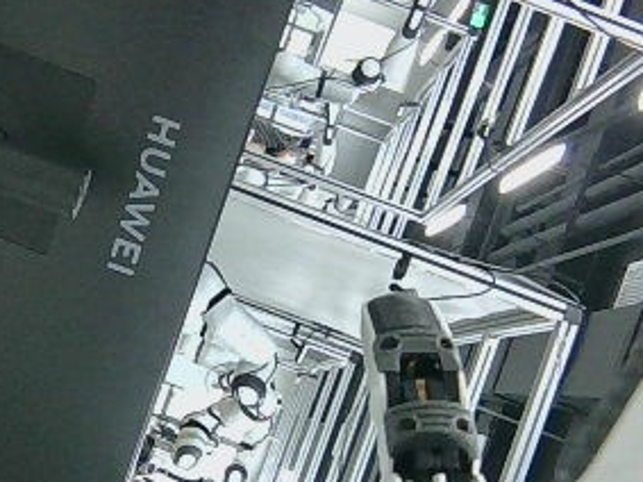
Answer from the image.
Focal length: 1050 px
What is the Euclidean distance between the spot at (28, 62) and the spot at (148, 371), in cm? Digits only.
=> 22.1
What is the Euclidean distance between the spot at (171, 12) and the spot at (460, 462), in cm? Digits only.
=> 52.5
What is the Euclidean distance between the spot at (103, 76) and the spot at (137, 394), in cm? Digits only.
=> 21.6
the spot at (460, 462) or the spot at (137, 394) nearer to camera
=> spot at (460, 462)
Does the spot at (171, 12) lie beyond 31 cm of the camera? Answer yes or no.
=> Yes.
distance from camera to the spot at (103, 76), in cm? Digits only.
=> 68.2
